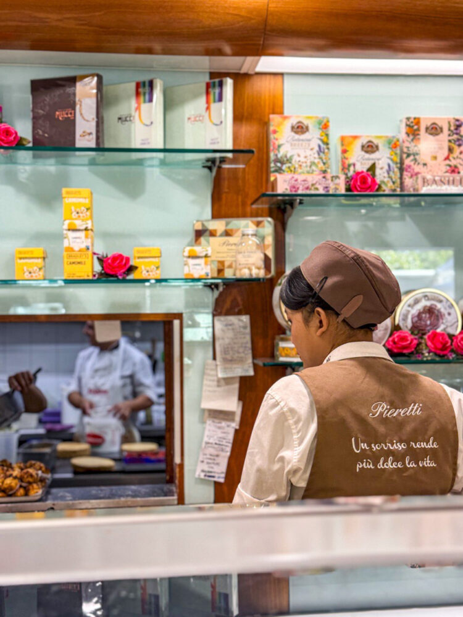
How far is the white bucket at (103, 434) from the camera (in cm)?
471.1
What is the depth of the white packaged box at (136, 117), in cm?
260.7
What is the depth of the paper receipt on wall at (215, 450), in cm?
275.4
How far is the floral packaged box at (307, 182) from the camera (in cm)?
263.3
